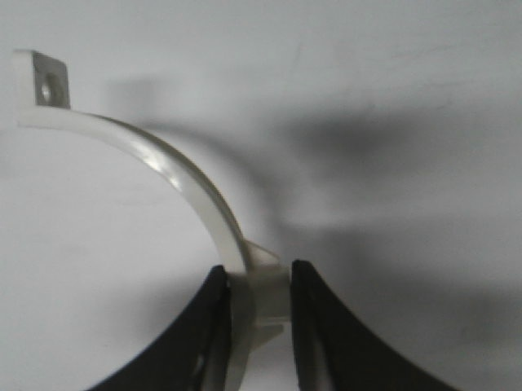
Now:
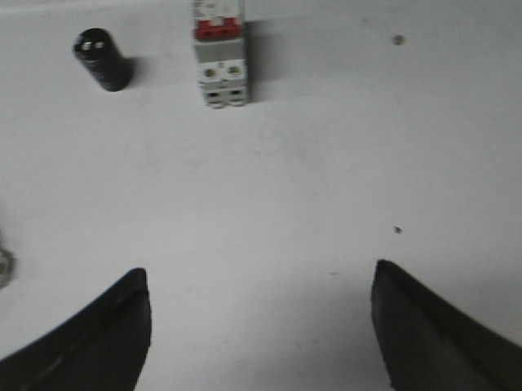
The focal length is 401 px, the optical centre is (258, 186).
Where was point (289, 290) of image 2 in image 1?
out of view
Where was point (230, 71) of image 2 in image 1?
out of view
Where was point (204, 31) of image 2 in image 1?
out of view
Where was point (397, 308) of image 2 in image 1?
on the gripper
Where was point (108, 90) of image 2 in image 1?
out of view
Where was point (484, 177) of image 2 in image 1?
out of view
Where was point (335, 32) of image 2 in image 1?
out of view
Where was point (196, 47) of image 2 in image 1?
out of view
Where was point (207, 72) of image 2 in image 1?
out of view
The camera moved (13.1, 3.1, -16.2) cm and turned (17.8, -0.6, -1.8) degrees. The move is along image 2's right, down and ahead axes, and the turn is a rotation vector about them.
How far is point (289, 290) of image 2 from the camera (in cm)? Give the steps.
Same point in image 1: out of view, so can't triangulate
Depth by eye ≈ 29.6 cm
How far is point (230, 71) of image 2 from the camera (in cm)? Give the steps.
Same point in image 1: out of view, so can't triangulate
Depth by eye ≈ 29.8 cm
